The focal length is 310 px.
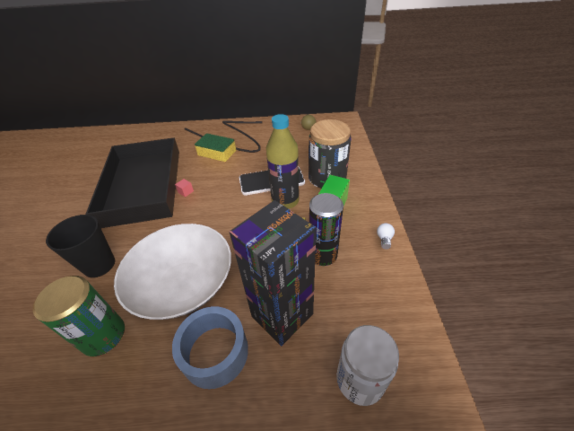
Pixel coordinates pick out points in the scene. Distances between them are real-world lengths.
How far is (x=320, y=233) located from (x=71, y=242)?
17.39 inches

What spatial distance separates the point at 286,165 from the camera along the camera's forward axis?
585 millimetres

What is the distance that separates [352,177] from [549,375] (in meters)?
0.966

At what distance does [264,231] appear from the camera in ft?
1.135

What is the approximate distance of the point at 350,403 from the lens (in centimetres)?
40.5

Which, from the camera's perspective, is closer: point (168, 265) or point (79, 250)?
point (79, 250)

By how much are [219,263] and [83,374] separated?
24.7 centimetres

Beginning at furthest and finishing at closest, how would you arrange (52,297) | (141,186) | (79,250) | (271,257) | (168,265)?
(141,186) → (168,265) → (79,250) → (52,297) → (271,257)

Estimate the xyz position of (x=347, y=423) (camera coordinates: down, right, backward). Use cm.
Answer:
(26.2, 7.6, -39.0)

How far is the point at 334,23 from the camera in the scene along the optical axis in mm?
868

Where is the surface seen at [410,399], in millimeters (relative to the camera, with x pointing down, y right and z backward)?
(240, 162, -405)

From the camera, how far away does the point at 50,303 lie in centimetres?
39.0

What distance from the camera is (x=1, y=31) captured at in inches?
33.73

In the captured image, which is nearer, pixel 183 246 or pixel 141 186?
pixel 183 246

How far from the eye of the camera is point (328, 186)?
629 mm

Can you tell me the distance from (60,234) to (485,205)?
68.19 inches

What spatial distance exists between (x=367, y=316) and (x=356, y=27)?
31.35 inches

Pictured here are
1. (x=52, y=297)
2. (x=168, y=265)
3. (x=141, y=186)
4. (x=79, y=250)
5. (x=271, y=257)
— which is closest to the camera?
(x=271, y=257)

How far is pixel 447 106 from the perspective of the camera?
7.525 ft

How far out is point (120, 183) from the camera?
0.748 metres

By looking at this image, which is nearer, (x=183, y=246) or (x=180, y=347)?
(x=180, y=347)

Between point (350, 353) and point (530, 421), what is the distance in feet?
3.228

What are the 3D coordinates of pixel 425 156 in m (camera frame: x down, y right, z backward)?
(-0.355, 0.837, -1.869)
